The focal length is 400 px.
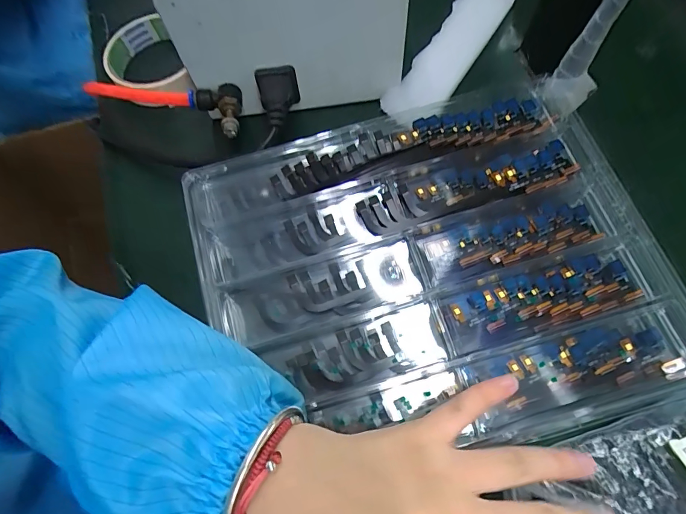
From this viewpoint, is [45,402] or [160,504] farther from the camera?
[45,402]

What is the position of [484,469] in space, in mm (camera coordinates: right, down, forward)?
(63, 95, 174)

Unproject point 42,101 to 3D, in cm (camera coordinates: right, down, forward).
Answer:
(-40.9, -21.1, 55.1)

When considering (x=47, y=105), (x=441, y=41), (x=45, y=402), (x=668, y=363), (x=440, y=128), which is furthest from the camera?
(x=47, y=105)

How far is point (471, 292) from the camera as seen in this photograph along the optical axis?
0.243 meters

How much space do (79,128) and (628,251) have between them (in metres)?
0.657

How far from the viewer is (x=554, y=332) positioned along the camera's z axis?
0.234 meters

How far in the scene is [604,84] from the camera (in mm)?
427

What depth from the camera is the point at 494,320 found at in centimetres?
23.6

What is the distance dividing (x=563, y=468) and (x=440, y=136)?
208 mm

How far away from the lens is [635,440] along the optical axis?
199mm

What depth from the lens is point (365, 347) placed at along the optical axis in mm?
235

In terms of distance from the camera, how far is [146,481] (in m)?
0.157

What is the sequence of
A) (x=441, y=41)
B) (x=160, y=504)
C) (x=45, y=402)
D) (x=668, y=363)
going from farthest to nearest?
(x=441, y=41) > (x=668, y=363) > (x=45, y=402) > (x=160, y=504)

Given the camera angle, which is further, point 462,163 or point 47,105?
point 47,105

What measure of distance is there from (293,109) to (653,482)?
328mm

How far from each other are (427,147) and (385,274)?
94mm

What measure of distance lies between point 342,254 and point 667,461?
0.200 m

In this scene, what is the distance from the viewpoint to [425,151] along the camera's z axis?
27.4cm

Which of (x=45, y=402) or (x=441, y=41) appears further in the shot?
(x=441, y=41)

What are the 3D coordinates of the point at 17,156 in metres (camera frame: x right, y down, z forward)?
(-0.474, -0.146, 0.586)

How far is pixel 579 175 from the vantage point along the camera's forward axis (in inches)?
10.42

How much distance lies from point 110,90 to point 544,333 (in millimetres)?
351
